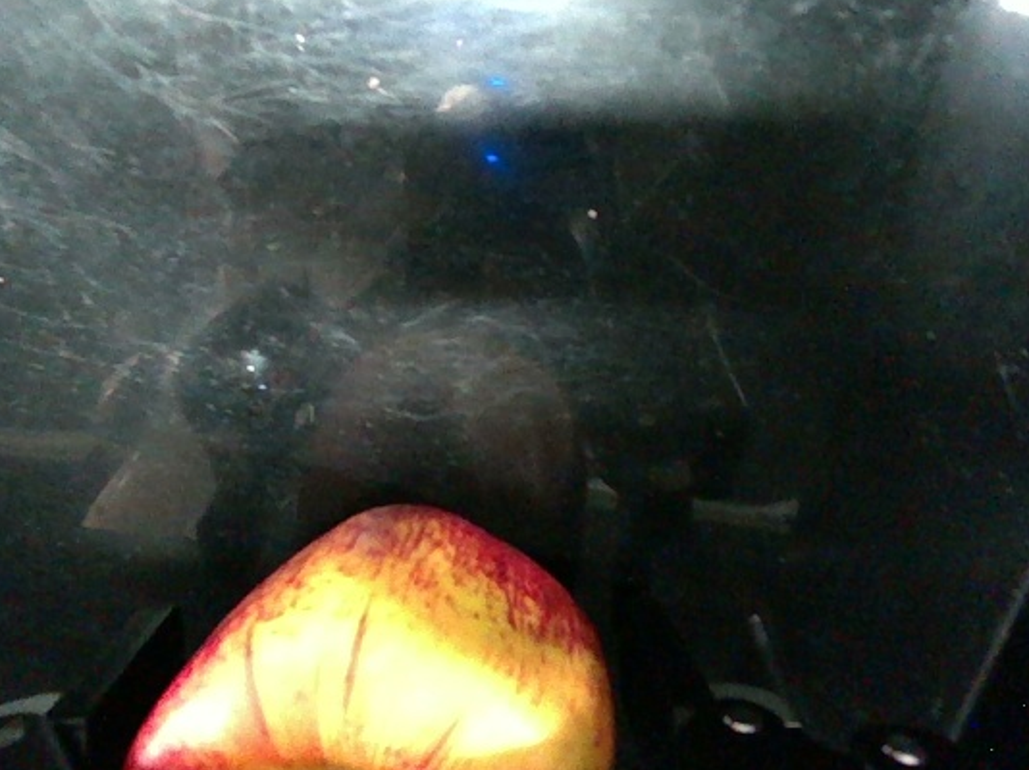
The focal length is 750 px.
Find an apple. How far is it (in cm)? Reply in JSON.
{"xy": [411, 655], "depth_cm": 10.7}
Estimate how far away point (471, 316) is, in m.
0.131
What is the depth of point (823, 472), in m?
0.136
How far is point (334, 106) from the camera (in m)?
0.120
